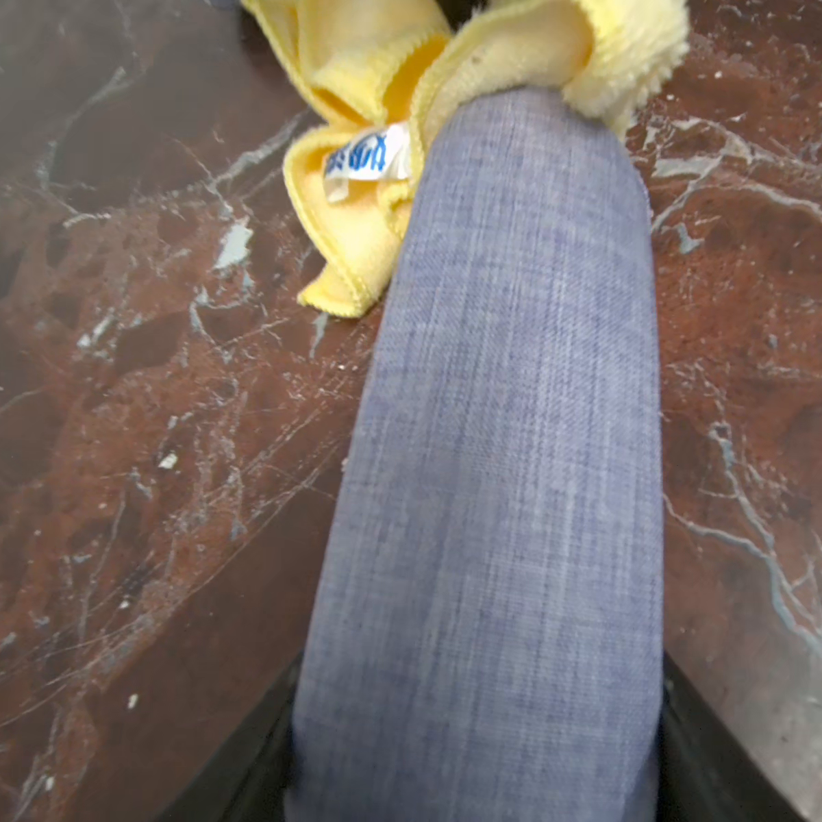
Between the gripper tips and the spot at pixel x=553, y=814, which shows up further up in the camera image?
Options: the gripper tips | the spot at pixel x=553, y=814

the gripper tips

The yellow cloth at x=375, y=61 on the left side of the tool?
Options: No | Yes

Yes

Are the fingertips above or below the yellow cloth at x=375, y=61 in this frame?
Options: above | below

below

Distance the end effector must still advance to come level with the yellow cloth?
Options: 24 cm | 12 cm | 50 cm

12 cm

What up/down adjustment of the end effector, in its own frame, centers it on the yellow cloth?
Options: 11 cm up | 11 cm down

11 cm up

